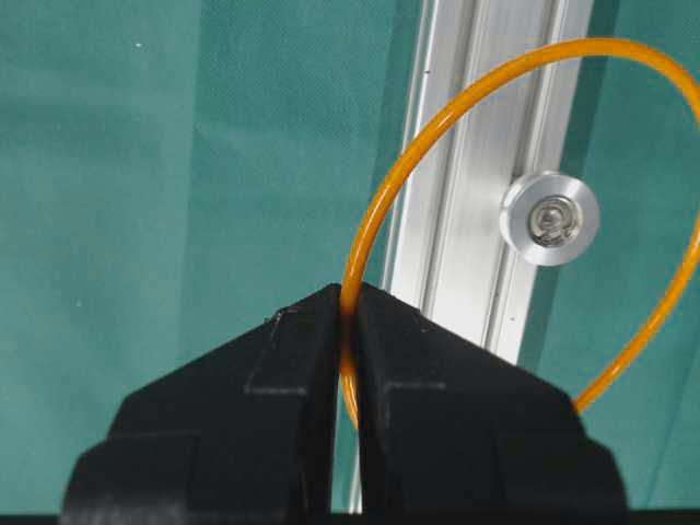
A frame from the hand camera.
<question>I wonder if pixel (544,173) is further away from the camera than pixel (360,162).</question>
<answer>No</answer>
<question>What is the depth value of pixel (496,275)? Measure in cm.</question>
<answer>29.7</answer>
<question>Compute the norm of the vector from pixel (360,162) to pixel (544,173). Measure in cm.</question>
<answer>8.2</answer>
